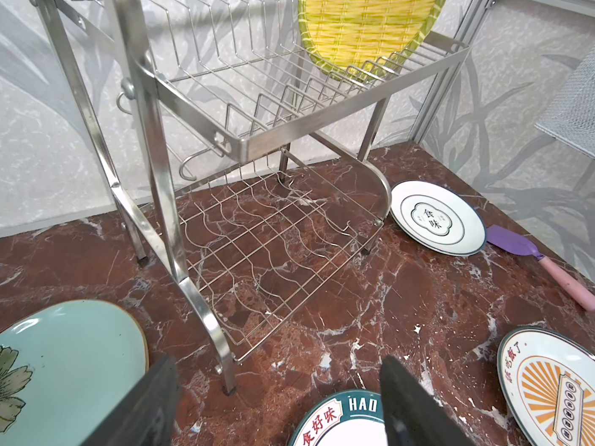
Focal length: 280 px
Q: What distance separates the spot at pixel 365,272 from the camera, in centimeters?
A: 50.9 cm
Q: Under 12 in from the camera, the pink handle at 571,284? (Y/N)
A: N
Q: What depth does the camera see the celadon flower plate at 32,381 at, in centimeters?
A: 31.4 cm
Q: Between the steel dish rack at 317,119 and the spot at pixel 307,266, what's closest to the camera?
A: the steel dish rack at 317,119
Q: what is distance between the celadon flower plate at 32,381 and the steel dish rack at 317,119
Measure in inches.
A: 16.3 in
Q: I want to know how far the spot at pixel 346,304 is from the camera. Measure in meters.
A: 0.461 m
